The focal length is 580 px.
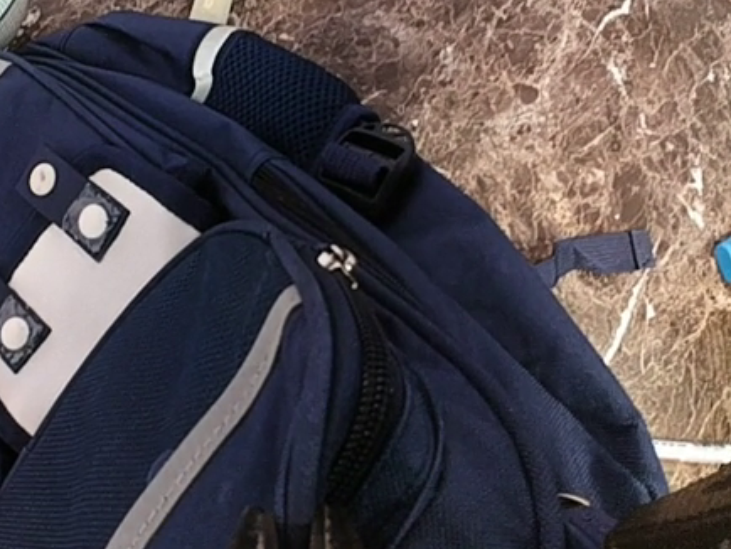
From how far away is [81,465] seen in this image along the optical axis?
129 mm

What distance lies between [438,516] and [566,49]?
346 millimetres

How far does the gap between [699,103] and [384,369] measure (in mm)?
378

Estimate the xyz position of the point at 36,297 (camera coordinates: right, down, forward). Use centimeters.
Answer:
(-11.1, 0.9, 17.4)

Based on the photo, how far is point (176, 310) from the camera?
145mm

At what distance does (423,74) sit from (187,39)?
0.160 m

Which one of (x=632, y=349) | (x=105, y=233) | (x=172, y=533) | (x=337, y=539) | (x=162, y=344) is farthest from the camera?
(x=632, y=349)

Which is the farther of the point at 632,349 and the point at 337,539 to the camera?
the point at 632,349

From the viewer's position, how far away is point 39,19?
31.5 centimetres

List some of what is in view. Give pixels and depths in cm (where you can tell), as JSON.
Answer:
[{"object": "table", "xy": [549, 21], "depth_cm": 36.2}, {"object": "student bag", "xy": [263, 374]}]

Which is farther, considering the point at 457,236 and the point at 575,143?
the point at 575,143

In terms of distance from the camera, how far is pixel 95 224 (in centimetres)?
18.2

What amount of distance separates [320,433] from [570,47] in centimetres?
35.2

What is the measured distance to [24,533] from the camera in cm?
12.1

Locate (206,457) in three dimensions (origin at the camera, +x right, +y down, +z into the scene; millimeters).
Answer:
(-33, 40, 117)

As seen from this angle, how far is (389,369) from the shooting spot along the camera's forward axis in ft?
0.370

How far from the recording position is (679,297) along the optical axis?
0.326 meters

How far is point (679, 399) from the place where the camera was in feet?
1.021
